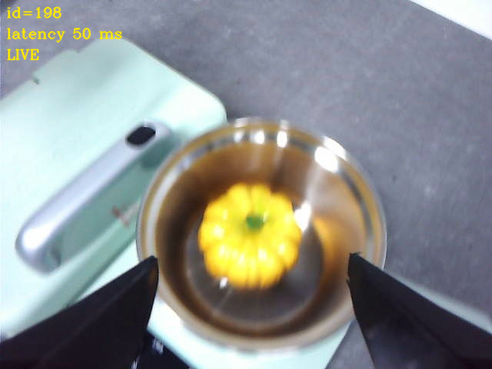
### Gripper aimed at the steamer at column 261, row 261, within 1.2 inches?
no

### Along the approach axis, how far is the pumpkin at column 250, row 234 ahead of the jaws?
4.6 inches

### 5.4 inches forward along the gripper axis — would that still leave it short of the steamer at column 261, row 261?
no

